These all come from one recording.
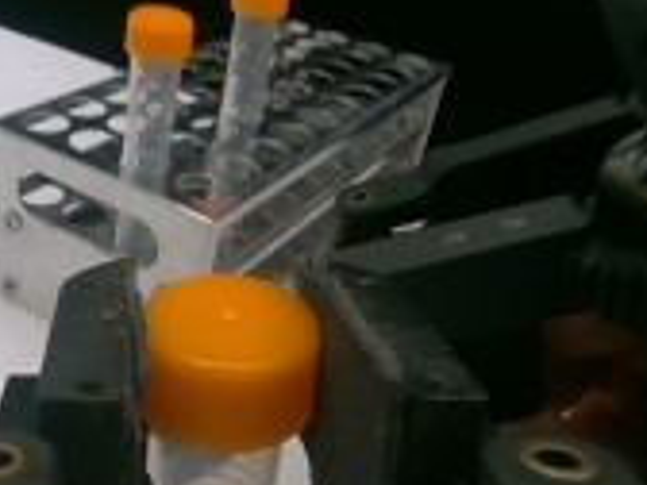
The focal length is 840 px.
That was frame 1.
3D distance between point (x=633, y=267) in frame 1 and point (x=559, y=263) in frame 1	0.011 meters.
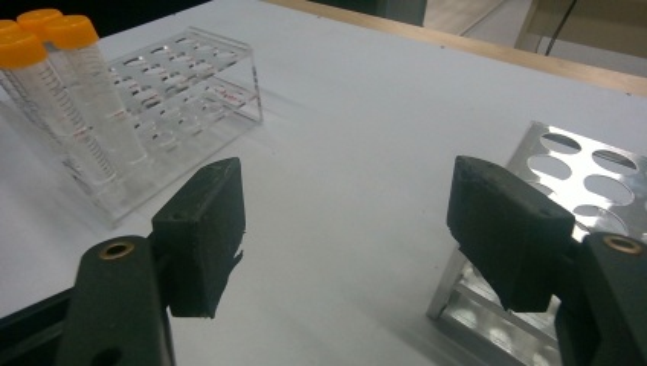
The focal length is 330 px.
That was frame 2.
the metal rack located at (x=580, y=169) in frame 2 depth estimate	0.155 meters.
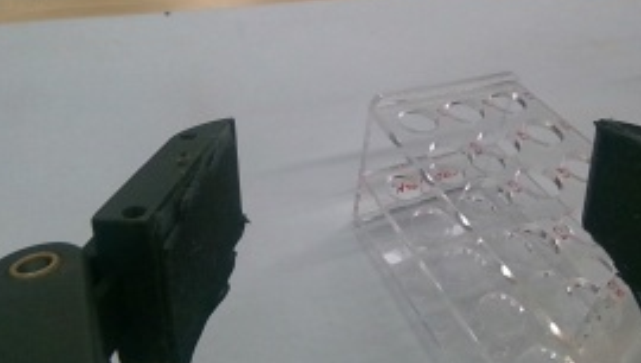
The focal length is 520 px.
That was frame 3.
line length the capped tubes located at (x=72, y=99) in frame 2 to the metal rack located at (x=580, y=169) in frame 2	0.269 meters.
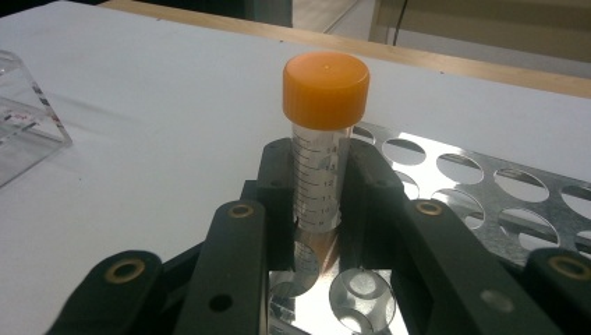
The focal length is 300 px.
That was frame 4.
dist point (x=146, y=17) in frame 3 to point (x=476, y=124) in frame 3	0.305 meters.
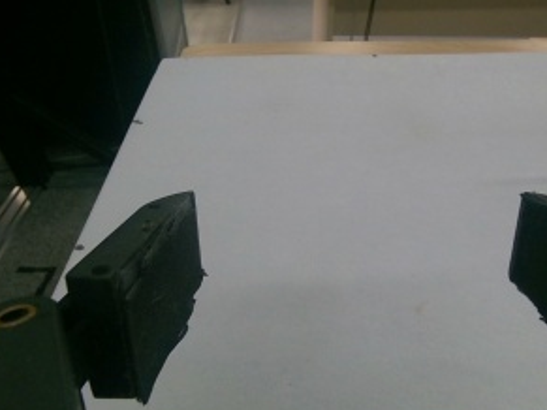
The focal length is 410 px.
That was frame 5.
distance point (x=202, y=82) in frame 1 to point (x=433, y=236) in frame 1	0.244 meters.
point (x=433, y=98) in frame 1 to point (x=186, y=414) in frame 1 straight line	0.387 meters.
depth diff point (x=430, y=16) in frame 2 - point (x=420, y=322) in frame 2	2.238 meters.
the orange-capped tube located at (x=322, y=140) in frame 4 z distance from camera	0.067 meters.
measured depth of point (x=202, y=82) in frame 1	0.376 meters.
